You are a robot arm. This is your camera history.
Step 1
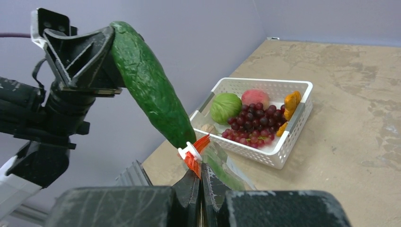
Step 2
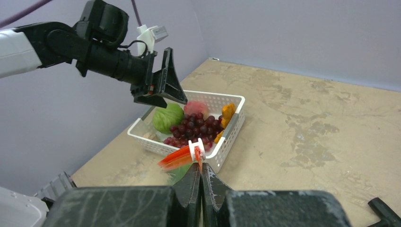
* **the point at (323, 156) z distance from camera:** 18.0 in
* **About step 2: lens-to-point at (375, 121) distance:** 18.9 in
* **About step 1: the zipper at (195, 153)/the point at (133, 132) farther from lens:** the point at (133, 132)
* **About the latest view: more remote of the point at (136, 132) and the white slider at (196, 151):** the point at (136, 132)
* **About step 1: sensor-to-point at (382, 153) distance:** 15.0 in
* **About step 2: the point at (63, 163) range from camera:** 26.1 in
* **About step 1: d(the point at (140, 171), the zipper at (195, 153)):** 25.5 in
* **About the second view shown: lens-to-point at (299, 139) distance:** 20.0 in
